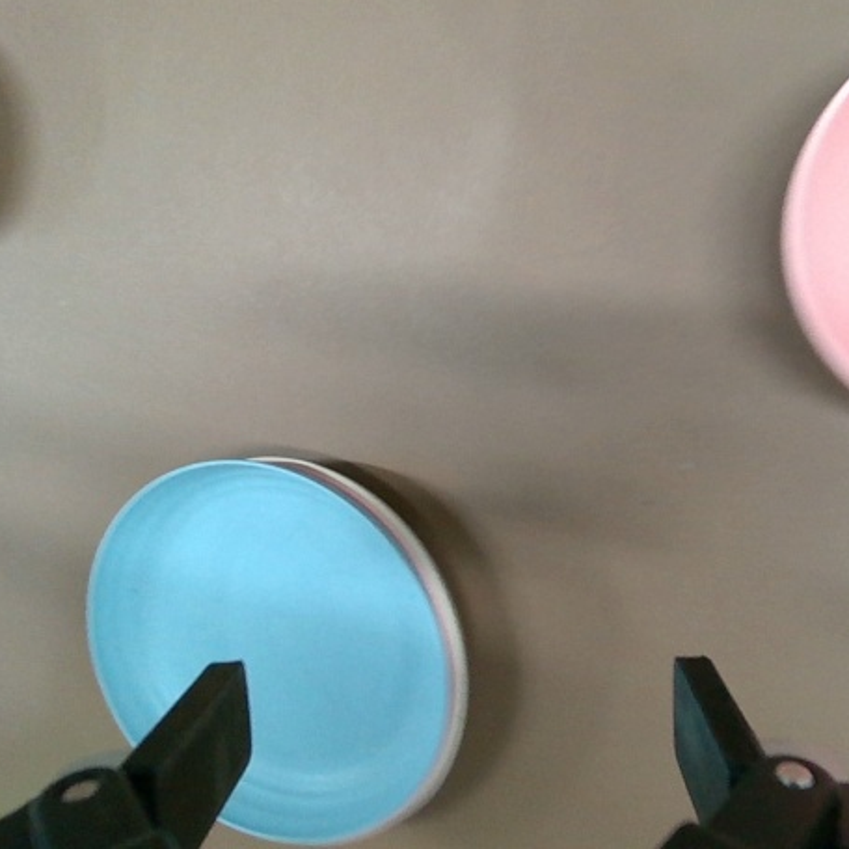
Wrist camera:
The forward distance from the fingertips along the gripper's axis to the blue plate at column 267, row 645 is twenty centimetres.
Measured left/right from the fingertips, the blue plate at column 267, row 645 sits eleven centimetres left.
